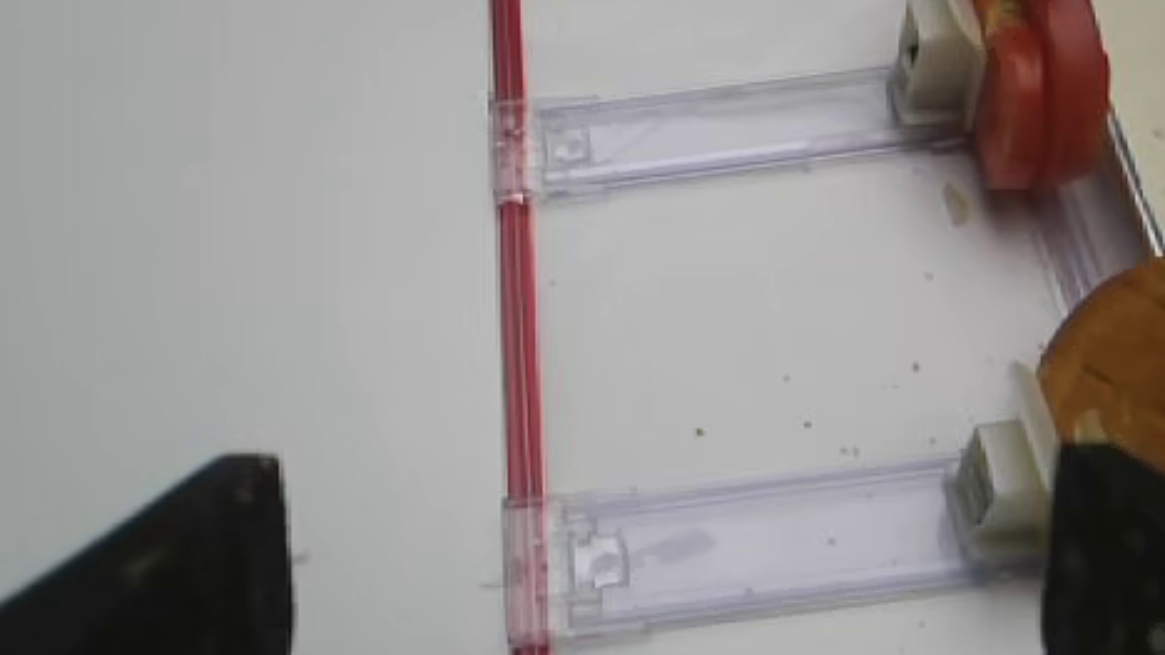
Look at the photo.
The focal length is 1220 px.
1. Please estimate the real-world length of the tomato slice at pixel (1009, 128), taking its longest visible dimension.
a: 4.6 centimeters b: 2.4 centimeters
a: 4.6 centimeters
